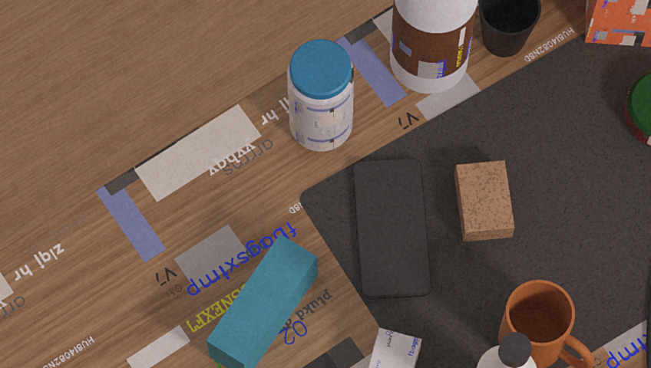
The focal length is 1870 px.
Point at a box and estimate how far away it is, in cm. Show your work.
Pixel: (484, 201)
Endpoints: (479, 162), (489, 238)
Size in the image = √((489 − 479)² + (238 − 162)²) = 77 px
Physical size ≈ 8.3 cm
Depth = focal length × physical size ÷ size in the image = 1870 × 8.3 ÷ 77 = 201.6 cm
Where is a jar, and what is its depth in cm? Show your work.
Pixel: (320, 95)
Endpoints: (288, 95), (352, 95)
Size in the image = 352 − 288 = 64 px
Physical size ≈ 6.7 cm
Depth = focal length × physical size ÷ size in the image = 1870 × 6.7 ÷ 64 = 195.8 cm
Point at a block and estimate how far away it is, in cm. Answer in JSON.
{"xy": [263, 305], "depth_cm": 193.3}
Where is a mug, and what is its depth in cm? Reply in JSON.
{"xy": [544, 323], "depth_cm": 198.5}
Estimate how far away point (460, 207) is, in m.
2.011
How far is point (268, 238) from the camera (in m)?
2.026
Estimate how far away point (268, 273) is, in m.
1.946
